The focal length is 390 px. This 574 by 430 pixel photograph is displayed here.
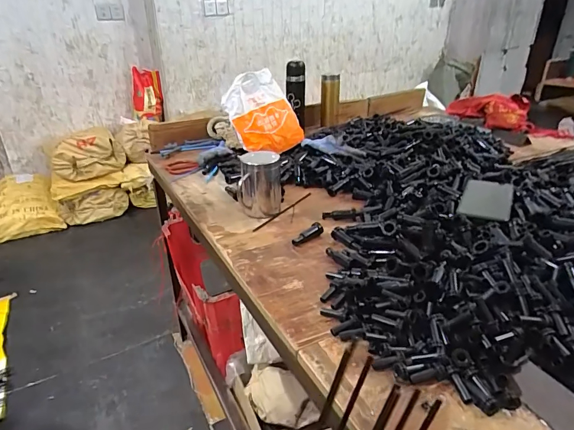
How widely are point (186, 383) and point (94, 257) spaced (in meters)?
0.997

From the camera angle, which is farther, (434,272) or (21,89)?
(21,89)

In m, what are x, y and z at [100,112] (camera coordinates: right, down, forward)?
(-1.189, -0.655, 2.380)

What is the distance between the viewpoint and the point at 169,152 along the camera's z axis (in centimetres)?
114.1

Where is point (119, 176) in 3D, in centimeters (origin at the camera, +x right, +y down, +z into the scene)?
(-95.1, -21.9, 211.8)

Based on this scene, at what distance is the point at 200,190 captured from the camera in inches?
35.52

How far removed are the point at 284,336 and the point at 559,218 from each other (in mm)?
445

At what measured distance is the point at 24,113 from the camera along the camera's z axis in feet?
7.182

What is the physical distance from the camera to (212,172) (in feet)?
3.266

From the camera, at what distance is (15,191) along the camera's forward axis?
2.109 meters

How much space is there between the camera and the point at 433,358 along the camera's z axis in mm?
445

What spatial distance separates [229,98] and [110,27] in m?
1.767

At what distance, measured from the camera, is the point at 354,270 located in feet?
1.930

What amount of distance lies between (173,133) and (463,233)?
34.50 inches

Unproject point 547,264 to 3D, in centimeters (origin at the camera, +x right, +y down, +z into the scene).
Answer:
(33.7, 6.4, 52.6)

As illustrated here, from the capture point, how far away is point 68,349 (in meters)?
1.376

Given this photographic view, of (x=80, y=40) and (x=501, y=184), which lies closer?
(x=501, y=184)

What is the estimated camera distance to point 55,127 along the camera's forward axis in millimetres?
2259

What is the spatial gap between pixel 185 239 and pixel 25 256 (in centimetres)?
123.9

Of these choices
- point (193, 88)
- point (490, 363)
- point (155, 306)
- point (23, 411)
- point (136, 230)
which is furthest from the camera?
point (193, 88)

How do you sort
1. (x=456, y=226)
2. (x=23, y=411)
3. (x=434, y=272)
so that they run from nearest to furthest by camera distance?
(x=434, y=272) → (x=456, y=226) → (x=23, y=411)

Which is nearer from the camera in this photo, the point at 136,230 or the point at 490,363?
the point at 490,363

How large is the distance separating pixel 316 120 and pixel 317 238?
0.770m
